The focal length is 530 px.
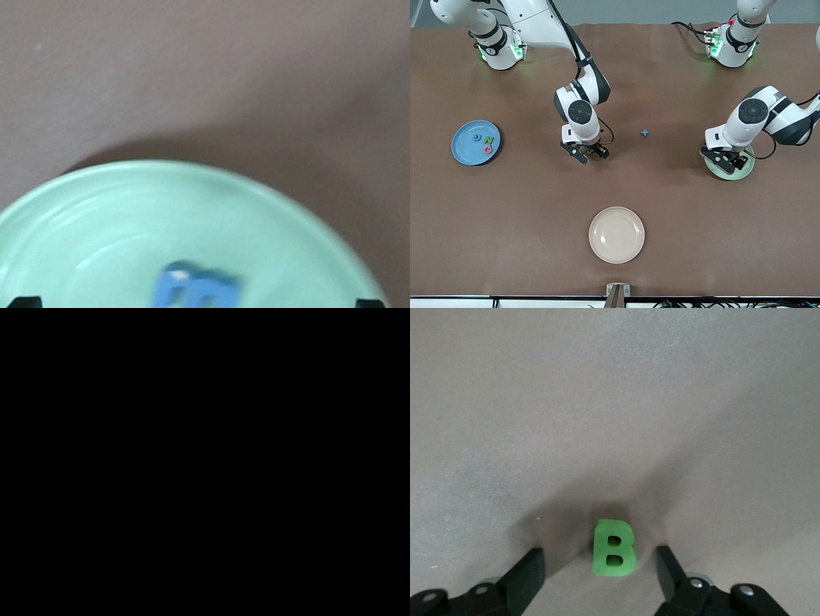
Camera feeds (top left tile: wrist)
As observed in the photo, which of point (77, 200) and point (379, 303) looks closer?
point (379, 303)

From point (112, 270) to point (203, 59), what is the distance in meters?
0.105

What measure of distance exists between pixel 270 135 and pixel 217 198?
35 mm

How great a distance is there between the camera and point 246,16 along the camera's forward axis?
8.51 inches

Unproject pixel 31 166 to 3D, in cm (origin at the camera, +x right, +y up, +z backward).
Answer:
(-7.9, -0.6, -24.7)

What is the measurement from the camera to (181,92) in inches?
8.96

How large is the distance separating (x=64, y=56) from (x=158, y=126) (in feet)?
0.168

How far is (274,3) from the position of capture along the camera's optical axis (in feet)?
0.700

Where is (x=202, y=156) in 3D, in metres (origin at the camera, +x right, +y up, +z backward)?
(-0.001, -0.001, -0.233)

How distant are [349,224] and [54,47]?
0.151m

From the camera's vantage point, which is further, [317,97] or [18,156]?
[18,156]

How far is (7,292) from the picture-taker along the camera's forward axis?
25.4 cm

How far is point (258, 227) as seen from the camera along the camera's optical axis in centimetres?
22.9

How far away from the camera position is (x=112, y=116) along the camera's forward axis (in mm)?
235

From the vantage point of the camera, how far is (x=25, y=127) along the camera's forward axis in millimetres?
243

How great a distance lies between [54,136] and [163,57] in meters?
0.062

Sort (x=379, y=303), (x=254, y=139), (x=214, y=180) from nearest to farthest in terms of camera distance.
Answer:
(x=379, y=303), (x=214, y=180), (x=254, y=139)

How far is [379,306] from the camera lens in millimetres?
142

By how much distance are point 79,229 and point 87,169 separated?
44mm

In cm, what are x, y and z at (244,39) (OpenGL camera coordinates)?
(1.7, 4.8, -21.8)

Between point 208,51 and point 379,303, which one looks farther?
point 208,51

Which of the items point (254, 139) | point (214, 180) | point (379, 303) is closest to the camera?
point (379, 303)

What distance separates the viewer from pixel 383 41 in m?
0.210
